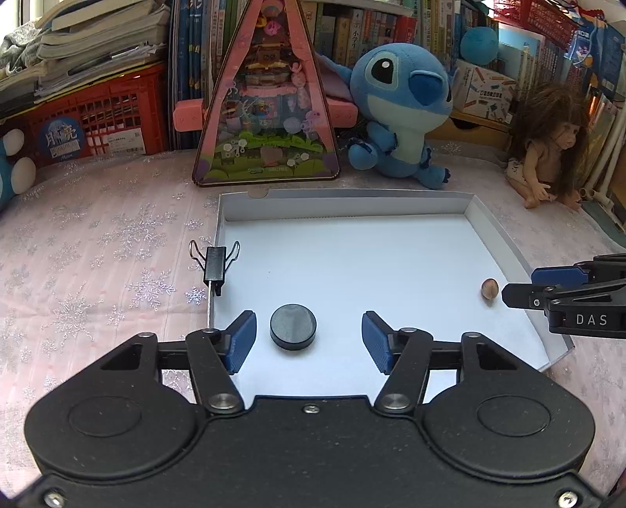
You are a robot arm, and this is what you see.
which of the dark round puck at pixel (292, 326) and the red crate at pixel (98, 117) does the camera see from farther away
The red crate

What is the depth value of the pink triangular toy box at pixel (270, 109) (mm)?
301 mm

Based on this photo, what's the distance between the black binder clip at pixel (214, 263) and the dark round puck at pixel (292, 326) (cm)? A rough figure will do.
7 cm

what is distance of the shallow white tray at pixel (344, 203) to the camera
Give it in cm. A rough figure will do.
30 cm

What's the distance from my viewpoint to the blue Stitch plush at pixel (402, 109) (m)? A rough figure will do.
0.31 m

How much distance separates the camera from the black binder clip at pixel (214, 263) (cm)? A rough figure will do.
20 cm

